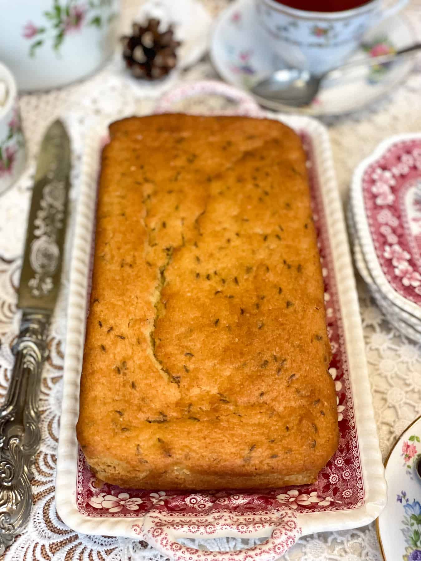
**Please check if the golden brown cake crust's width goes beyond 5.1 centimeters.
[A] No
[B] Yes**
[B]

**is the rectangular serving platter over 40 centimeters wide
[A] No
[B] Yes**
[A]

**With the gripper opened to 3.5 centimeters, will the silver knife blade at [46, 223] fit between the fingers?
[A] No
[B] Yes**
[B]

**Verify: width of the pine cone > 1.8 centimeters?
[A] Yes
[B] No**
[A]

